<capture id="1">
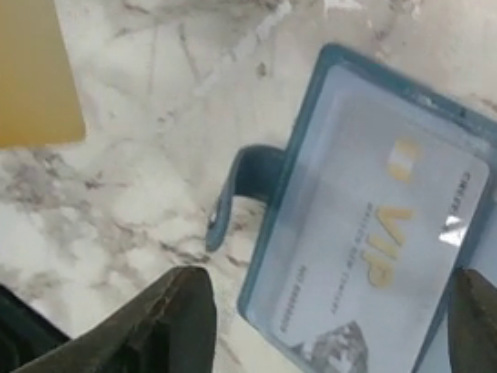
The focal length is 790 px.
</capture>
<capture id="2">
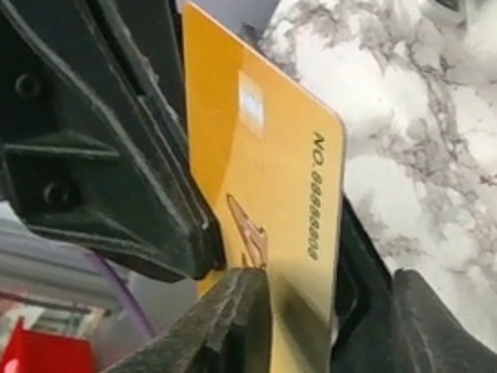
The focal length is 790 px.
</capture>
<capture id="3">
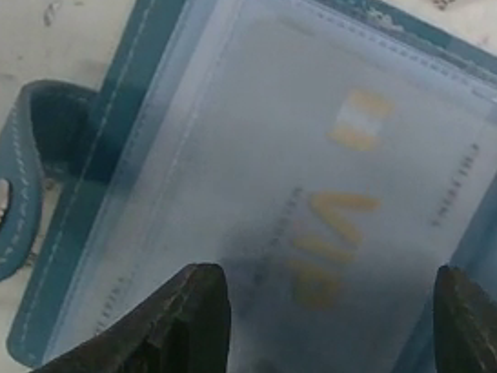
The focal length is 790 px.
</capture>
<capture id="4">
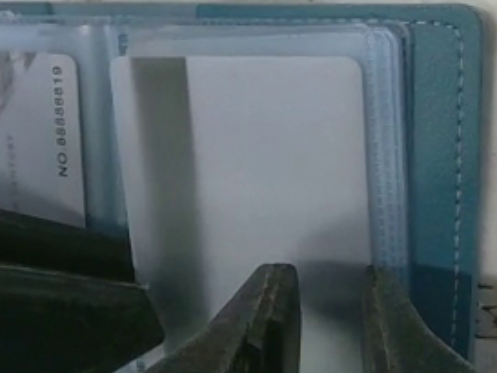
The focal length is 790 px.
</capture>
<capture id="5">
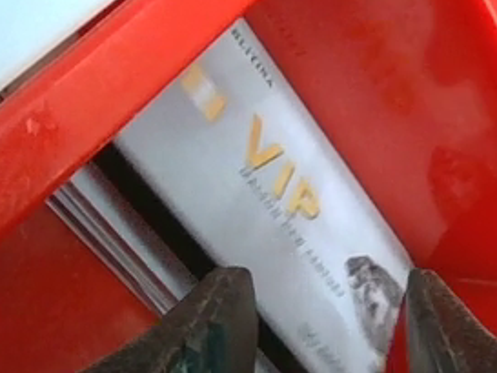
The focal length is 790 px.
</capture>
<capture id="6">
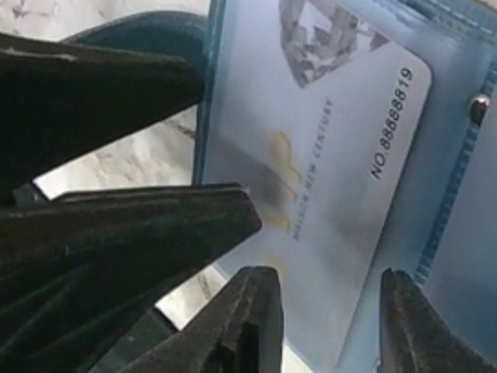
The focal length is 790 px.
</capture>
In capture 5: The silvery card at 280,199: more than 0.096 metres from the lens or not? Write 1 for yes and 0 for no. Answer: 1
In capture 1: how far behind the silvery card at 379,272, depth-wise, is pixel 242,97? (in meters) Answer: 0.058
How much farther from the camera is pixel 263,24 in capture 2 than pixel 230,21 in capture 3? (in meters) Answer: 0.578
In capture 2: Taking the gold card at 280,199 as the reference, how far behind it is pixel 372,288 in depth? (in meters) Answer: 0.282
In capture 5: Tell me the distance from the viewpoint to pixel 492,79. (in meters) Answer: 0.141
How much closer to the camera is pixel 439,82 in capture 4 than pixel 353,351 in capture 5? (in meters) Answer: 0.048
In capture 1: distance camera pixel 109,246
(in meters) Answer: 0.356
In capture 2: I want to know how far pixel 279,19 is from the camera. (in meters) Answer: 0.669
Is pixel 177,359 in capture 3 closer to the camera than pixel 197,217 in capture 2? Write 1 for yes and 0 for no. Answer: 1
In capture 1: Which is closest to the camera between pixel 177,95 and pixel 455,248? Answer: pixel 455,248
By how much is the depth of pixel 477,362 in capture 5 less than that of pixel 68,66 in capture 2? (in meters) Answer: 0.096
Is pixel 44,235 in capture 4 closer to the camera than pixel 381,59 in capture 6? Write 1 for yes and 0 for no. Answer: 0
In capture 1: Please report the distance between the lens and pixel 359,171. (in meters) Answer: 0.239
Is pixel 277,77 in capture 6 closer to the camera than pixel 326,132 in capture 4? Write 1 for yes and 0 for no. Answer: 0
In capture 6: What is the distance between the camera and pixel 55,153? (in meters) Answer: 0.191
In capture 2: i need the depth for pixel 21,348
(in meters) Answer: 0.822
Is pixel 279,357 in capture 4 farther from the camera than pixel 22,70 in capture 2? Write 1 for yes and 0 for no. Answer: 0
